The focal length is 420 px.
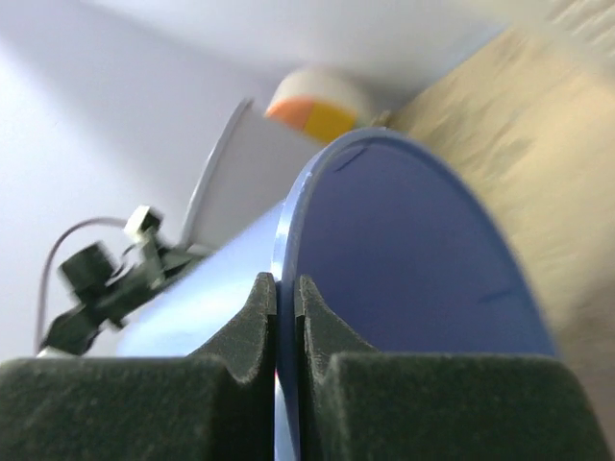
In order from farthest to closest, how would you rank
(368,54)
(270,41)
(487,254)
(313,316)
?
(270,41), (368,54), (487,254), (313,316)

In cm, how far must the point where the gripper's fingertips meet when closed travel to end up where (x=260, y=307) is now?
4.4

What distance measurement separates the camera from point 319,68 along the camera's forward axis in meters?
0.828

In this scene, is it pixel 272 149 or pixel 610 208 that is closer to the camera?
pixel 610 208

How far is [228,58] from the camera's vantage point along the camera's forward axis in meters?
0.932

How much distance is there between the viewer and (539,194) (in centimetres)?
34.8

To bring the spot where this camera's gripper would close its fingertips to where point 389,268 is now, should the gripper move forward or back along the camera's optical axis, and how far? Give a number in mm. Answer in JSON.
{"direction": "forward", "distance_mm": 85}

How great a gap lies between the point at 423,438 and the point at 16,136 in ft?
3.600

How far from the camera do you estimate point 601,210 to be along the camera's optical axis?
286 millimetres

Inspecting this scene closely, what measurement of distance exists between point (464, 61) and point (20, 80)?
91.2cm

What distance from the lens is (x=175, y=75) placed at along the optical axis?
0.963m

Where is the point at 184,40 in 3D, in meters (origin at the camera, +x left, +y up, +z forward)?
(0.282, 0.430, 0.932)

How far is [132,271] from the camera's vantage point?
24.08 inches

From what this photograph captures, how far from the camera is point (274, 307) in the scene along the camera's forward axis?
108 mm

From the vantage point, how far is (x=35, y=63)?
35.24 inches

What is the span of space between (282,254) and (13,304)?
0.990m

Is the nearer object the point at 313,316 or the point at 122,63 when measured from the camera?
the point at 313,316

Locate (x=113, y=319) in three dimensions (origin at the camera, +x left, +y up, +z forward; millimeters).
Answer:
(293, -134, 612)

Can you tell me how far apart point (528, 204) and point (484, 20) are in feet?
1.076

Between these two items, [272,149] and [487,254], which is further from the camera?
[272,149]

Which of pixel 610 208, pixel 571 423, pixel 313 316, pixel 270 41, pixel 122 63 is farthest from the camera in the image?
pixel 122 63

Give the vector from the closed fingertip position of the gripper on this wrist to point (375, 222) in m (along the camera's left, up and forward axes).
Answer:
(-0.043, 0.022, 0.077)

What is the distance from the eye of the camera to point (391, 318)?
0.232 metres

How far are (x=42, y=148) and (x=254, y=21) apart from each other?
54.9 centimetres

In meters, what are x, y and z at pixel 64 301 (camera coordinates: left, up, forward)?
(0.544, -0.158, 0.900)

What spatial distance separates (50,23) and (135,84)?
0.221 metres

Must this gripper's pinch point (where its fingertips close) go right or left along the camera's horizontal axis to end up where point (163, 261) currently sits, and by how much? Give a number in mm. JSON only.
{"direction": "left", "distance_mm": 204}
